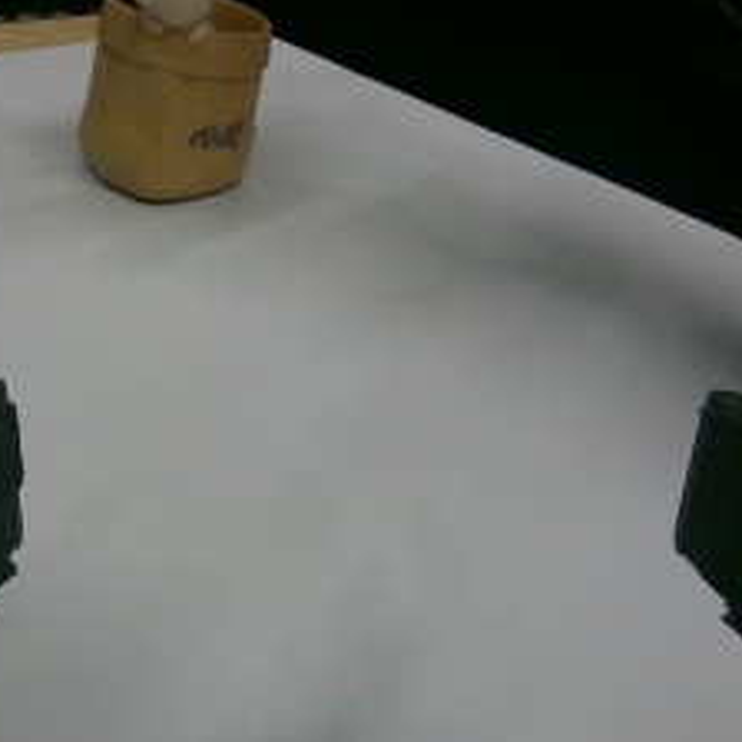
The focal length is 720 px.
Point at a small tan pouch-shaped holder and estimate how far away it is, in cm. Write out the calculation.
Location: (167, 134)
Endpoints: (91, 82), (254, 111)
Size in the image = √((254 - 91)² + (111 - 82)²) = 166 px
Physical size ≈ 7.5 cm
Depth = focal length · physical size / size in the image = 720 · 7.5 / 166 = 32.5 cm
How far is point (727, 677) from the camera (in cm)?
20.3
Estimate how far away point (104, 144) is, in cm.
32.7
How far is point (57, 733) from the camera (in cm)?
15.3
